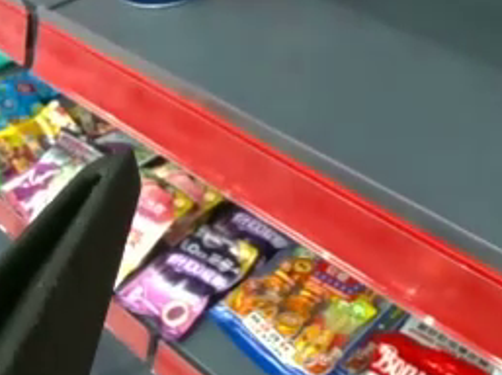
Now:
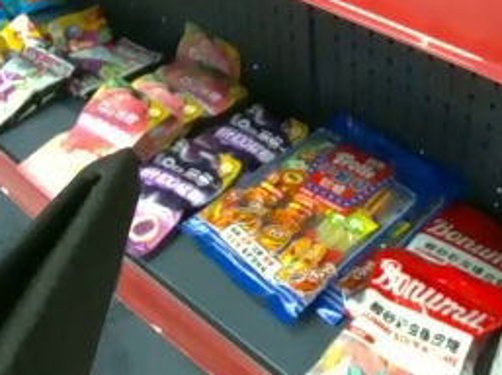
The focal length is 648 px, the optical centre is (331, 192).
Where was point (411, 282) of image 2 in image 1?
[405, 366]
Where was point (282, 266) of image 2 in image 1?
[296, 351]
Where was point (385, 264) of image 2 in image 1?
[384, 348]
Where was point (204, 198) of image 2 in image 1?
[226, 283]
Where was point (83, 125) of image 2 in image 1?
hidden
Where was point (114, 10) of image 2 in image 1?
hidden
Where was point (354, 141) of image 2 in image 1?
hidden
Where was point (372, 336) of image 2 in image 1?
out of view
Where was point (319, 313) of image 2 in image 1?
out of view
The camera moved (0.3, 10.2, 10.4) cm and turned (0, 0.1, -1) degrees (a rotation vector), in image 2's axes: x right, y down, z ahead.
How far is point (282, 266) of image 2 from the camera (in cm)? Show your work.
Match in image 1: (296, 351)
Lens distortion: small
Without the rotation = (296, 351) rotated by (0, -0.1, 1) degrees = (292, 350)
Parallax in y = 350 - 266 = 84 px
Pixels from centre = 350 - 192 = 158 px
Depth = (focal length * move down - pixels from centre * move ahead) / parallax = (648 * 10.2 - 158 * 10.4) / 84 = (6609.6 - 1643.2) / 84 = 4966.4 / 84 = 59.1 cm
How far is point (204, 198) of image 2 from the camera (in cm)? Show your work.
Match in image 1: (226, 283)
Lens distortion: small
Without the rotation = (226, 283) rotated by (0, -0.1, 1) degrees = (223, 281)
Parallax in y = 281 - 198 = 83 px
Pixels from centre = 281 - 192 = 89 px
Depth = (focal length * move down - pixels from centre * move ahead) / parallax = (648 * 10.2 - 89 * 10.4) / 83 = (6609.6 - 925.6) / 83 = 5684 / 83 = 68.5 cm
